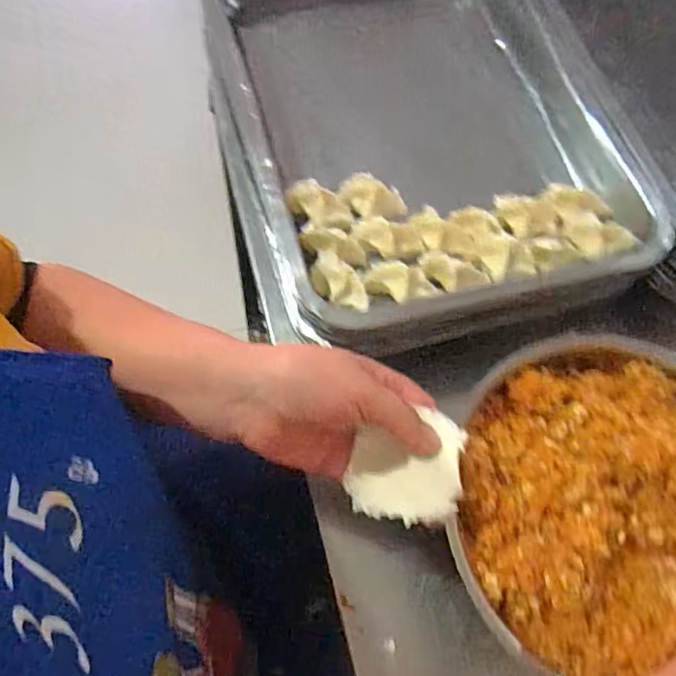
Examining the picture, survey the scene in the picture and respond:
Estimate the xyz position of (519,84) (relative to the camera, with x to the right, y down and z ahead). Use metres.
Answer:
(0.173, -0.241, 0.582)

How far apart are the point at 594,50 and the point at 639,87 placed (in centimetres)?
8.3

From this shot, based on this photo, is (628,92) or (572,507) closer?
(572,507)

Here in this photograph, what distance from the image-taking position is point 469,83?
0.621 metres

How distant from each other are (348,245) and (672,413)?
252 millimetres

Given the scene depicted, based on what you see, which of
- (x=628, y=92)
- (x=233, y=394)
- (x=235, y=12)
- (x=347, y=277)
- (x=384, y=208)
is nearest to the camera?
(x=233, y=394)

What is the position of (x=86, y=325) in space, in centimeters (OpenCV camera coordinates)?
(-16.0, -0.8, 37.5)

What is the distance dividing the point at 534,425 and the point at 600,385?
0.058 meters

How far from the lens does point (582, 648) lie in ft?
1.132

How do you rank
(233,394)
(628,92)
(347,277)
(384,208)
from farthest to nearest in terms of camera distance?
1. (628,92)
2. (384,208)
3. (347,277)
4. (233,394)

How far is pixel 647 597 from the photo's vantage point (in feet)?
1.198

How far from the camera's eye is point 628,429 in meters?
0.399

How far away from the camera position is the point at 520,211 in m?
0.465

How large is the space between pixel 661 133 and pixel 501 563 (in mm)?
556

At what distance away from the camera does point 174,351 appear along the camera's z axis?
0.361 m

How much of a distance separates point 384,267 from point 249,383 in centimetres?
14.1

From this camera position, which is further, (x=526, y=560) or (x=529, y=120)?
(x=529, y=120)

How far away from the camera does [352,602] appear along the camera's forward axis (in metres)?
0.426

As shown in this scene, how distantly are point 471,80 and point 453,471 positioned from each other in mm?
432

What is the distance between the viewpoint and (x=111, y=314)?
38.6cm

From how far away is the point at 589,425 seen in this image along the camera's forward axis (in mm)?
411

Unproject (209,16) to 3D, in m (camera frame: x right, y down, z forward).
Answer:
(-0.119, -0.296, 0.553)

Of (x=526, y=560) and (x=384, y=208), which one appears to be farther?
(x=384, y=208)
